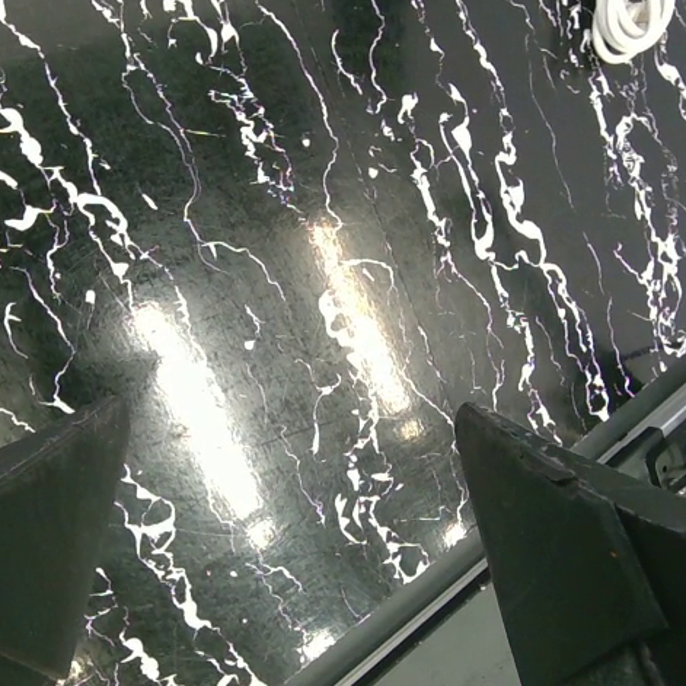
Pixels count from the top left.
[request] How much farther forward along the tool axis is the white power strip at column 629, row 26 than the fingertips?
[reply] 365 mm
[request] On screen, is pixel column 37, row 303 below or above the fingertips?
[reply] above
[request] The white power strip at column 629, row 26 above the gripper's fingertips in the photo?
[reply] yes
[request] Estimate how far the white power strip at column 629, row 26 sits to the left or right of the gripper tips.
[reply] right: 242 mm
